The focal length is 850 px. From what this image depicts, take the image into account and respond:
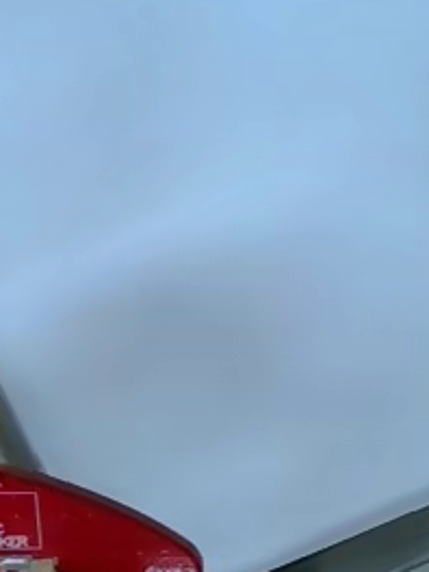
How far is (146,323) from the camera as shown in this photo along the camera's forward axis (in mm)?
180

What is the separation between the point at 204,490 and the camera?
0.20 meters

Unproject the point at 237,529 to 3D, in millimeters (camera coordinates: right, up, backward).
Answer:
(5, -59, -200)

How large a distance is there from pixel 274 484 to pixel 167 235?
0.215ft

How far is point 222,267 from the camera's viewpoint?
179mm

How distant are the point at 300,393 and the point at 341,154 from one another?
0.05 m

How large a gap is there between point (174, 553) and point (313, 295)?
93 mm

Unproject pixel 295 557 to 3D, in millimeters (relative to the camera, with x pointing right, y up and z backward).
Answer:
(20, -68, -206)

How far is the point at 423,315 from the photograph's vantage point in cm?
19.1

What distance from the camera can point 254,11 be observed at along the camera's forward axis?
0.17 m

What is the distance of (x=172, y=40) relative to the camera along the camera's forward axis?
16.4 cm

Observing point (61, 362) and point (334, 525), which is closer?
point (61, 362)

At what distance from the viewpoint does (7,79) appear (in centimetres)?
16.1

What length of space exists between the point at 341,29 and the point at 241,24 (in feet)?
0.06

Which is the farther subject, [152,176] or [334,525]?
[334,525]

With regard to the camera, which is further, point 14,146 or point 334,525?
point 334,525

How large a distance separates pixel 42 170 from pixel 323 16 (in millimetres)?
61

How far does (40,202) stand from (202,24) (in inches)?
1.78

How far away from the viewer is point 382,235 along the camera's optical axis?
0.601 feet

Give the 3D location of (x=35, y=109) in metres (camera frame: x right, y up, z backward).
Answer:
(-0.033, 0.032, -0.164)

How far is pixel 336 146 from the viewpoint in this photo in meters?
0.18
